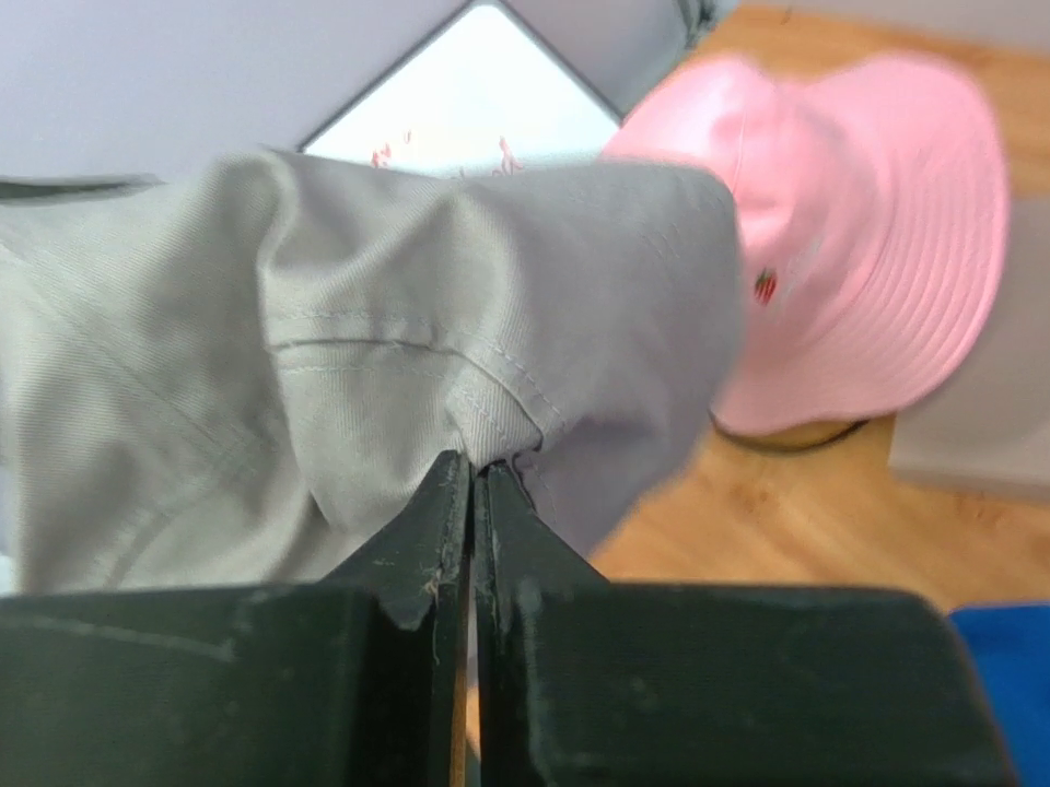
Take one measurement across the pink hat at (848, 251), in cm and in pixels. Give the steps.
Physical size ≈ 19.0 cm
Endpoints: (777, 81), (912, 402)
Size in pixels = √((912 − 777)² + (402 − 81)²) = 348 px
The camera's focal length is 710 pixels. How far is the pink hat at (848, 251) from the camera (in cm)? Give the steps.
Depth = focal length × physical size / size in pixels = 710 × 19.0 / 348 = 38.8 cm
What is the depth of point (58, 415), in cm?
17.5
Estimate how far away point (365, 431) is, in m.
0.154
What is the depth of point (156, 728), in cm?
3.1
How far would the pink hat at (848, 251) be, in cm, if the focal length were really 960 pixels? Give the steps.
Depth = focal length × physical size / size in pixels = 960 × 19.0 / 348 = 52.4 cm
